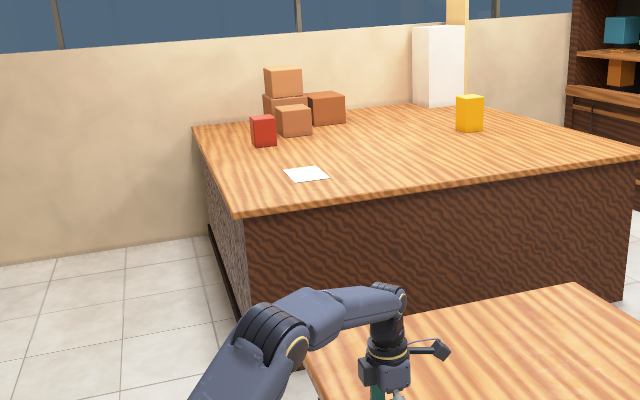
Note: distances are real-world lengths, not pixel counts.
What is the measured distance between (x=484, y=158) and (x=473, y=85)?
2.099m

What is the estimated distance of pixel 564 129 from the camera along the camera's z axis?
3.682m

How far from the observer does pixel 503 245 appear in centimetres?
306.3

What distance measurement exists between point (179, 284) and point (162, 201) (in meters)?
0.899

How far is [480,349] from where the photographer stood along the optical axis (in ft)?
5.139

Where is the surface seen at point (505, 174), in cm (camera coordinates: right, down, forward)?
(89.4, -12.3, 288.5)

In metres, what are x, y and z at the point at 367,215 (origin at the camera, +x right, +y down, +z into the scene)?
(0.222, 0.072, 2.795)

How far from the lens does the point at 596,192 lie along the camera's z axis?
3134mm

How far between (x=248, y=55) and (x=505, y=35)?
2.175 meters

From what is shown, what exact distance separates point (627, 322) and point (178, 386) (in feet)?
6.662

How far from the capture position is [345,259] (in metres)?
2.829

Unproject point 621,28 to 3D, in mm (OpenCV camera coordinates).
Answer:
(2382, -1355, 4731)

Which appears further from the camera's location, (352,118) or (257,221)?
(352,118)

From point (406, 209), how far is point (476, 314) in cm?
114.3

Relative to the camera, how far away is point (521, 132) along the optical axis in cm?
367.2

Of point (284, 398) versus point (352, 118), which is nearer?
point (284, 398)

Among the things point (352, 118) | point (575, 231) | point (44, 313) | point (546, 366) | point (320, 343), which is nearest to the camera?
point (320, 343)

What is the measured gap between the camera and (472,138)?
359.5 cm

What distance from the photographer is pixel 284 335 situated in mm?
641

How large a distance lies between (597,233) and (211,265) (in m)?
2.475

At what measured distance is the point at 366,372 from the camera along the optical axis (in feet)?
3.082

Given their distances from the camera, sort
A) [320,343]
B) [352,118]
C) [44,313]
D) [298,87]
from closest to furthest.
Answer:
[320,343] → [44,313] → [298,87] → [352,118]

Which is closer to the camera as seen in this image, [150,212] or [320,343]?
[320,343]
